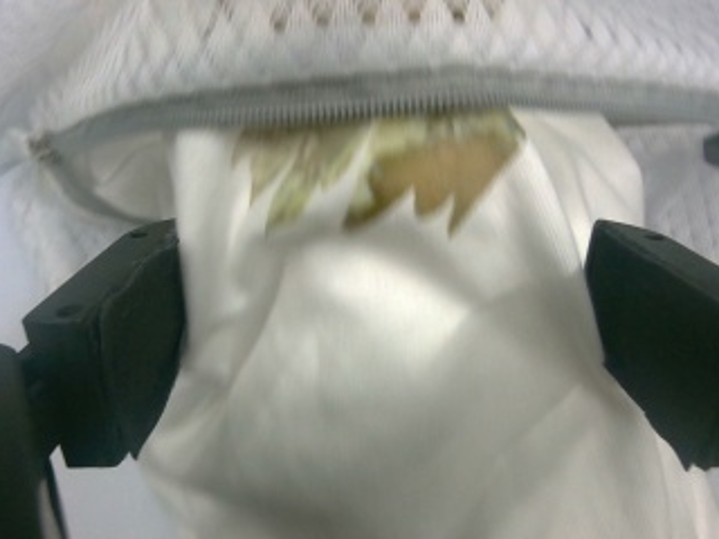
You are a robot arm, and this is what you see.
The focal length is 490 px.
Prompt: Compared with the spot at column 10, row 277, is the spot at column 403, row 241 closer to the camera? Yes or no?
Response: yes

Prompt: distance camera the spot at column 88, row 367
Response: About 2.8 inches from the camera.

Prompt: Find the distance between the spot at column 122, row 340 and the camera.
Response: Roughly 3.0 inches from the viewpoint.

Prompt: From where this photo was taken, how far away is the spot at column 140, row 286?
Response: 3.2 inches.

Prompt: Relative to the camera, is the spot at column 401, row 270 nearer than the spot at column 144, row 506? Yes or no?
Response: yes

